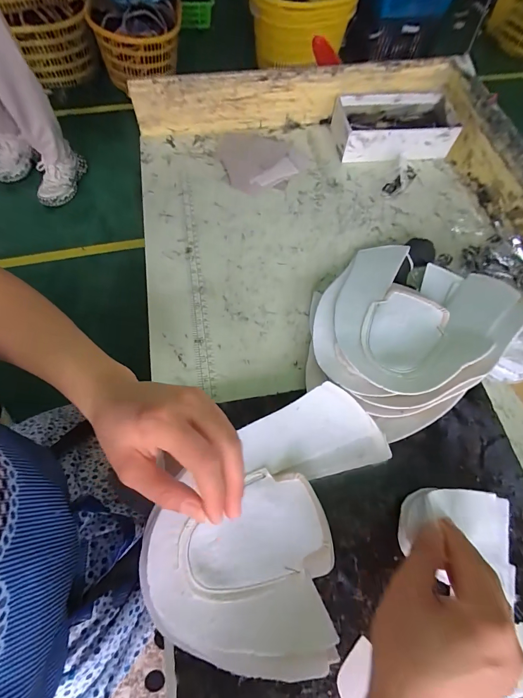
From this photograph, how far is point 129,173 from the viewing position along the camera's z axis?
1692mm

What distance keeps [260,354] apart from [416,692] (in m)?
0.297

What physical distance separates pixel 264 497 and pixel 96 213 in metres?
1.737

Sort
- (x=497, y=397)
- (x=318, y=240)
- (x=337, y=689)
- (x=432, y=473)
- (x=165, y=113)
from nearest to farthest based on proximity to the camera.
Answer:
(x=337, y=689), (x=432, y=473), (x=497, y=397), (x=318, y=240), (x=165, y=113)

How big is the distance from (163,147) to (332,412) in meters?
0.508

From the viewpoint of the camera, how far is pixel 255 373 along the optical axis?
1.268 ft

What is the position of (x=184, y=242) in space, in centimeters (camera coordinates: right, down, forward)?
(-10.9, -14.9, 45.8)

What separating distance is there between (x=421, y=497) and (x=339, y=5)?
91.20 inches

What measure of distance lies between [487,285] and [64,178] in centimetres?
171.4

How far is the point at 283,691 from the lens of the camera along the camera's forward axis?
25.7 centimetres

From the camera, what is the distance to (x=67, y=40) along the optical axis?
1692mm

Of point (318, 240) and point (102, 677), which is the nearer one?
point (102, 677)

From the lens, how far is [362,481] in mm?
320

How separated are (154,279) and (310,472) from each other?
31.6 cm

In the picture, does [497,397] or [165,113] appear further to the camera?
[165,113]

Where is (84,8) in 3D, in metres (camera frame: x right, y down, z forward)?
(-0.891, -1.715, 1.636)

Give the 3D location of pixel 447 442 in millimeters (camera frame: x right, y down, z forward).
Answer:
(196, 98, 342)

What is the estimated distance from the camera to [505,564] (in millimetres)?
276

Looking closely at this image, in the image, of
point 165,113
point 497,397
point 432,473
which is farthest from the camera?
point 165,113

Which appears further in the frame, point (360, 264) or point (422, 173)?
point (422, 173)

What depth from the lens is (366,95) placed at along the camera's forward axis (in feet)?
1.765

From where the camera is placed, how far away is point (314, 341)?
1.178 ft

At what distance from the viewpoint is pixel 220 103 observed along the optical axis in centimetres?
52.9
